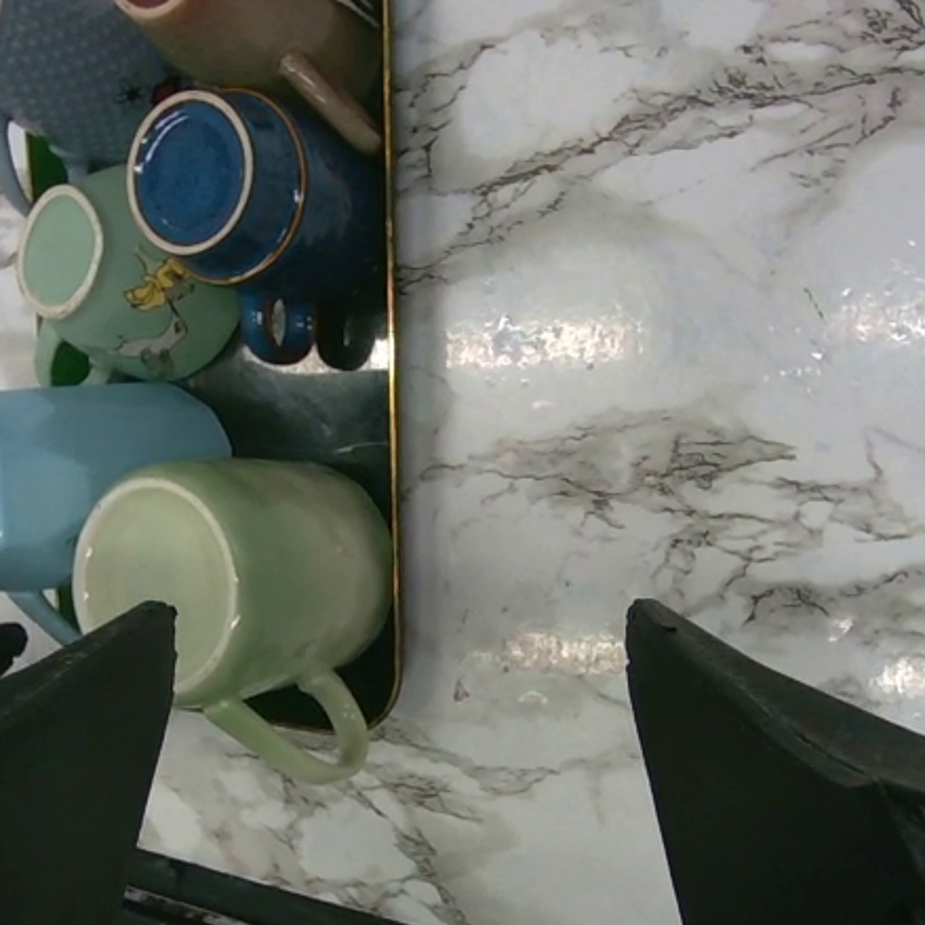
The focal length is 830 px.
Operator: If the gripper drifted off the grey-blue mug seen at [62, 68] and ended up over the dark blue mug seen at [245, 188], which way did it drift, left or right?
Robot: right
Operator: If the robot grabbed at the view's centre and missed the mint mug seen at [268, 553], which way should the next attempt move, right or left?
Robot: left
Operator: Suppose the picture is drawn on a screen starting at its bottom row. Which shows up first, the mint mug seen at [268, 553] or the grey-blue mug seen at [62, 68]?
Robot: the mint mug
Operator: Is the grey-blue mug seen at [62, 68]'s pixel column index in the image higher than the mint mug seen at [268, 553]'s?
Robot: no
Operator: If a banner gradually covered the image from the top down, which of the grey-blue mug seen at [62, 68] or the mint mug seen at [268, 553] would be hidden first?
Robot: the grey-blue mug
